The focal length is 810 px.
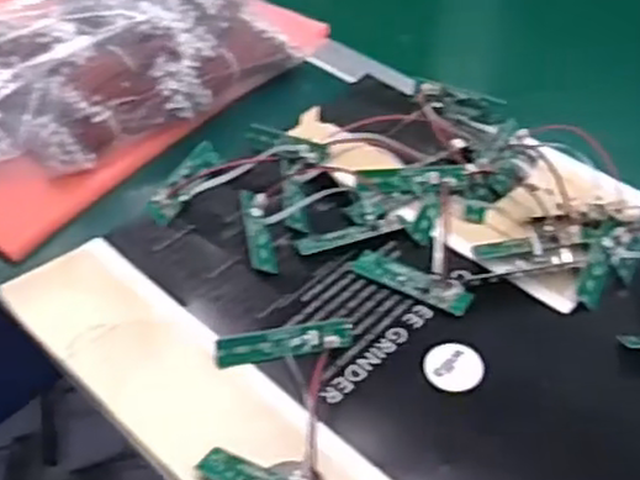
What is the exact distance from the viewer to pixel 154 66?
2.121 ft

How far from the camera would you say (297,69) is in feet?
2.476

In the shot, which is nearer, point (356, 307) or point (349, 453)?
point (349, 453)

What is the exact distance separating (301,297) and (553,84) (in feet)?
1.897

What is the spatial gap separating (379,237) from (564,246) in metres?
0.128

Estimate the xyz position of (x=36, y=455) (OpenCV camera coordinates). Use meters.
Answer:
(-0.269, 0.203, 0.811)

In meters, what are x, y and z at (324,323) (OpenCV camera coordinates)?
(0.004, 0.052, 0.521)

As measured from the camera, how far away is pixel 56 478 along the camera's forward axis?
81.9 centimetres

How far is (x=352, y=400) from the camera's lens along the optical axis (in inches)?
19.55

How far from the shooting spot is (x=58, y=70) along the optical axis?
2.035 feet

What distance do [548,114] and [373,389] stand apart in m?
0.608

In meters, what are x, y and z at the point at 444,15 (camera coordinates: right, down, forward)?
(0.203, -0.363, 1.266)

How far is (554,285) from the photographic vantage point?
1.757 feet

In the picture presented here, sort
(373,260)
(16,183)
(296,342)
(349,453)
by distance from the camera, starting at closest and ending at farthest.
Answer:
(349,453) → (296,342) → (373,260) → (16,183)

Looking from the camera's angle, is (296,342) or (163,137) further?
(163,137)

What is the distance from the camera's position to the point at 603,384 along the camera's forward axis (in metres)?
0.502

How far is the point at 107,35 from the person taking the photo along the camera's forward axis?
0.642m

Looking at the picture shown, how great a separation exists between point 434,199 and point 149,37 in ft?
0.855

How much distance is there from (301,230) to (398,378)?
141mm

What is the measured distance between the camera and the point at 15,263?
0.588m

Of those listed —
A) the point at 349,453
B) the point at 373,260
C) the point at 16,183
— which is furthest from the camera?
the point at 16,183

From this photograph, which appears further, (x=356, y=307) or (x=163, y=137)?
(x=163, y=137)

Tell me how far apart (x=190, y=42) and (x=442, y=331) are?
1.062 ft
